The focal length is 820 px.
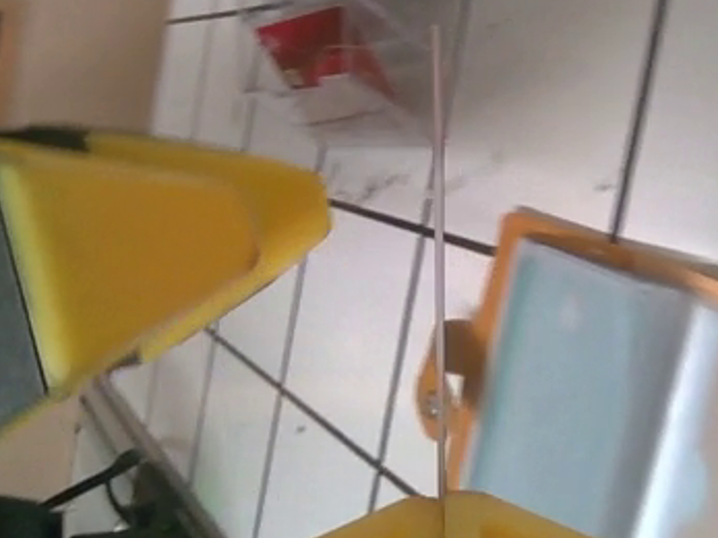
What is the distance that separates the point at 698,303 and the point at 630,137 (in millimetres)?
60

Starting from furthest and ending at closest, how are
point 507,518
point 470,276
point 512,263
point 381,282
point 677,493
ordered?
1. point 381,282
2. point 470,276
3. point 512,263
4. point 677,493
5. point 507,518

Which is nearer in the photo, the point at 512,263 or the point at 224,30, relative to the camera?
the point at 512,263

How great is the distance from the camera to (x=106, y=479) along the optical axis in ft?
1.795

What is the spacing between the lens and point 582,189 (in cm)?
25.3

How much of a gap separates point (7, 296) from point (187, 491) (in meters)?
0.421

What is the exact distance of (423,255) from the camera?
32.5 cm

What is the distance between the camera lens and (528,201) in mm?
274

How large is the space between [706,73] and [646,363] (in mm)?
81

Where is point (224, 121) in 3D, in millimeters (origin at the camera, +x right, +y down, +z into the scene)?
(-85, -95, 529)

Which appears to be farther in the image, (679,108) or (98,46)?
(98,46)

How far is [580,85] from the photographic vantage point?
0.257 metres

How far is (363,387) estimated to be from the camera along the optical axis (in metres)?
0.357

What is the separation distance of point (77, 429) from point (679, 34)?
68.5 centimetres

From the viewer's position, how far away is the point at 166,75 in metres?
0.645

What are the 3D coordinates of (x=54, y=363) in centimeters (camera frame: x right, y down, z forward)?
(-4.5, 1.4, 12.6)

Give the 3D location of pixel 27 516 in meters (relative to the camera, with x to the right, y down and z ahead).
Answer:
(-0.175, 0.131, 0.453)

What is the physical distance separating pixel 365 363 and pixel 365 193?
0.248ft

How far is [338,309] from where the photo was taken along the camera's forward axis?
1.249 feet

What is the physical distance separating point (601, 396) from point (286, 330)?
229 millimetres

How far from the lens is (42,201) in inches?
4.92

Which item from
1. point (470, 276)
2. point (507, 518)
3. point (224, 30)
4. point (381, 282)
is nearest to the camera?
point (507, 518)

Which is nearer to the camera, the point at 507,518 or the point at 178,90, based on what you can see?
the point at 507,518
